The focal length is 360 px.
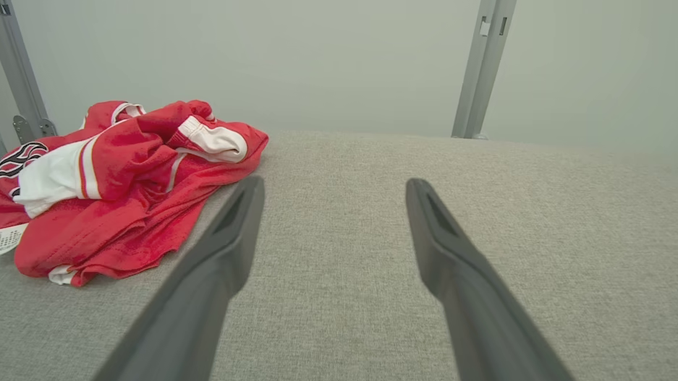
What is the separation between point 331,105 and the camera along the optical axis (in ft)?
2.605

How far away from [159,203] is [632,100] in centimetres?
97.9

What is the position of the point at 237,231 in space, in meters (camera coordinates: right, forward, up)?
(-0.023, 0.082, -0.009)

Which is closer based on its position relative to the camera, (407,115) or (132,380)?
(132,380)

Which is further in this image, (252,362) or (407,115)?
(407,115)

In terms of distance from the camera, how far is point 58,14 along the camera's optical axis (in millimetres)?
677

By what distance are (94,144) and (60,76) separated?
69.0 centimetres

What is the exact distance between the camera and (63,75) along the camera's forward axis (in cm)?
74.8

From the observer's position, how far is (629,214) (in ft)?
1.150

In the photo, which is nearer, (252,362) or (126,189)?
(252,362)

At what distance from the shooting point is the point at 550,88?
0.782 m

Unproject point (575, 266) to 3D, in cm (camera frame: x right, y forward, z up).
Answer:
(18.7, 28.6, -6.0)

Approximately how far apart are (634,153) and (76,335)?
25.85 inches

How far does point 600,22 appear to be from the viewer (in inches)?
27.88

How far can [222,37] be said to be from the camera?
0.711 meters

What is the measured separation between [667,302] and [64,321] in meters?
0.423

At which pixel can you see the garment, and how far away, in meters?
[113, 210], 0.259 meters

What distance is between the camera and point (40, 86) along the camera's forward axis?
2.493ft
